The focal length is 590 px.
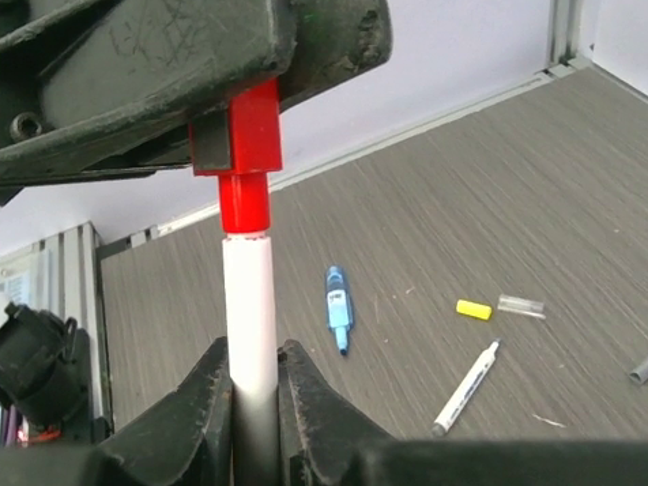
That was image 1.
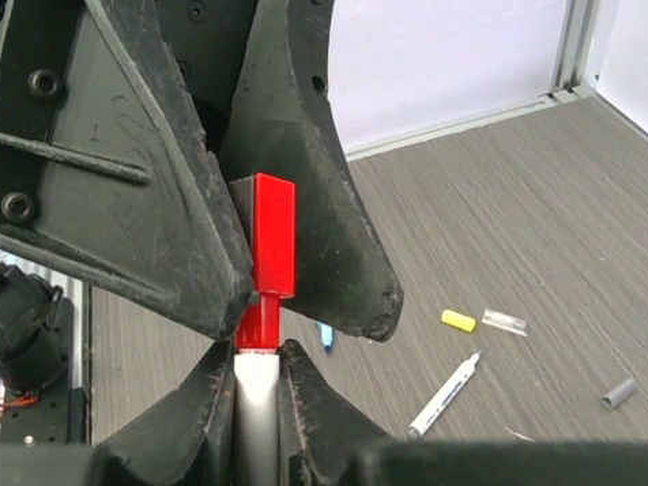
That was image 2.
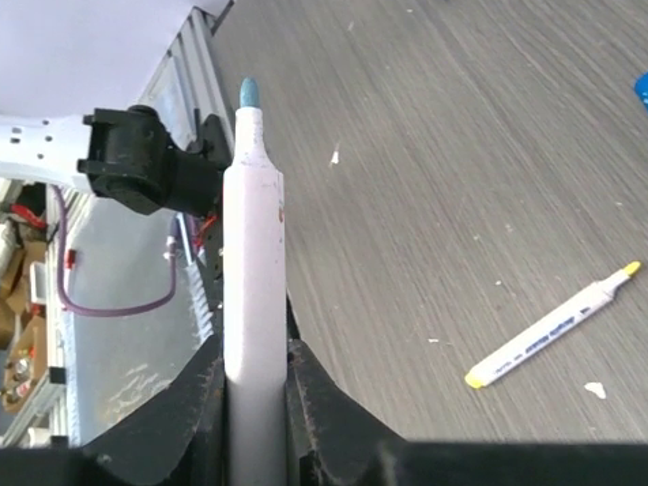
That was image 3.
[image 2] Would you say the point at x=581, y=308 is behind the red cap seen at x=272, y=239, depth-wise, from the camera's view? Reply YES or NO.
YES
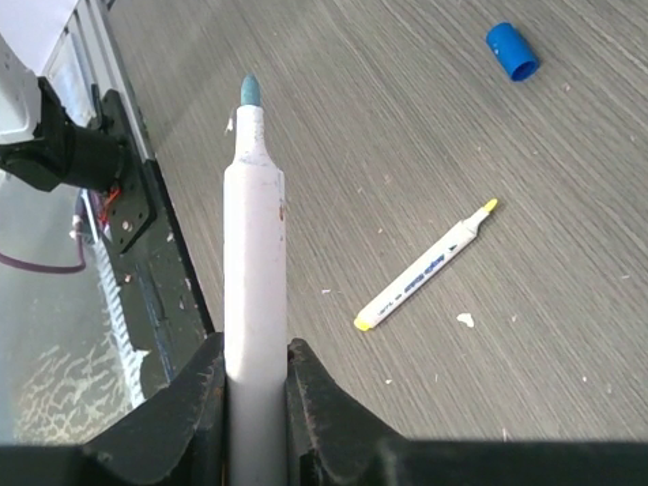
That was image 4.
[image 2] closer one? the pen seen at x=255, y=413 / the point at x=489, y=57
The pen seen at x=255, y=413
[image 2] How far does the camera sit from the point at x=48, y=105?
132 mm
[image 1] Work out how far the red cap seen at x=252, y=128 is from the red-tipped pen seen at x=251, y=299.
32 mm
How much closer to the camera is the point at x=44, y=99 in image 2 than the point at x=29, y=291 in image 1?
617 mm
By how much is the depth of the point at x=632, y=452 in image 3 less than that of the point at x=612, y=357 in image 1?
487 mm
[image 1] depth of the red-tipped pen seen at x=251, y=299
112 mm
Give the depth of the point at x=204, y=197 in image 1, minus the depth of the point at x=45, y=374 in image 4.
179 mm
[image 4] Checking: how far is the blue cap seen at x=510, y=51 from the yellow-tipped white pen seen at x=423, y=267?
124 mm
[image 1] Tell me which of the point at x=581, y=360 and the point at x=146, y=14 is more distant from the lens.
The point at x=581, y=360
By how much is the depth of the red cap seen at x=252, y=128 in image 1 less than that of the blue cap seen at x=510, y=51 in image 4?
230 mm
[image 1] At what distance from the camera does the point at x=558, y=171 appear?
700 mm
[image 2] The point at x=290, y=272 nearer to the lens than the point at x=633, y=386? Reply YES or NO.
YES
